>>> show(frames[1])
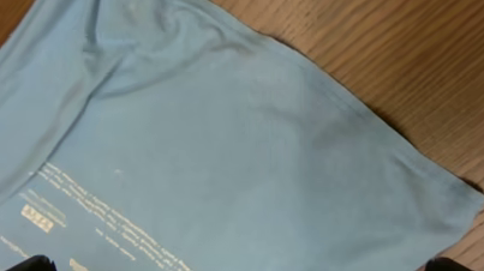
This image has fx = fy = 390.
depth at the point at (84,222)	43.1 cm
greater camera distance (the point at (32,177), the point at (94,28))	The point at (32,177)
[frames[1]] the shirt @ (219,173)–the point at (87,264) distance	20.4 cm
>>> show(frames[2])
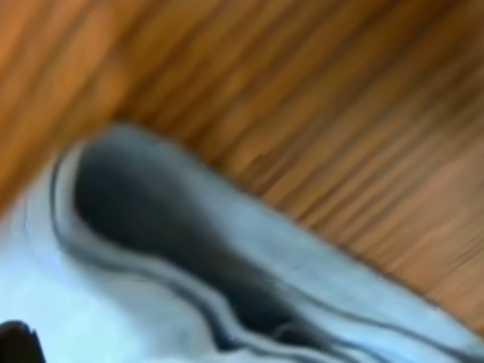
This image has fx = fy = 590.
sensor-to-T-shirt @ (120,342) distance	17.1 cm
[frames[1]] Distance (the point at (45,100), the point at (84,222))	13.9 cm
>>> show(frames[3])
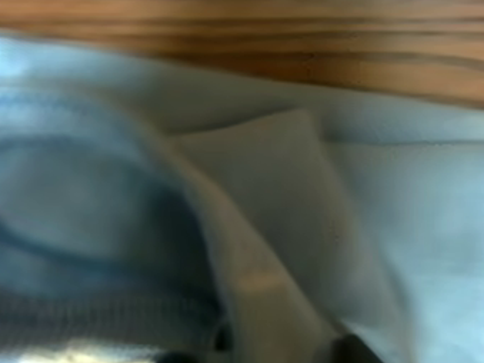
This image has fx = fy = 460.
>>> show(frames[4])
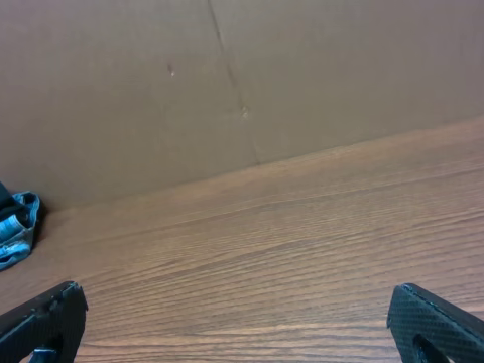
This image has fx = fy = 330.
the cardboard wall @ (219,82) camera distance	57.8 cm
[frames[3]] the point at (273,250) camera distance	11.0 cm
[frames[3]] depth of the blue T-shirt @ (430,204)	10.9 cm
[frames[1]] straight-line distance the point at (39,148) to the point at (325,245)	31.4 cm
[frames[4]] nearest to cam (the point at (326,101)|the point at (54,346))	The point at (54,346)
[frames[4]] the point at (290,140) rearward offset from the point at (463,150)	14.0 cm
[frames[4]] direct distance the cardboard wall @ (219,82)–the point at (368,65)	25.1 cm
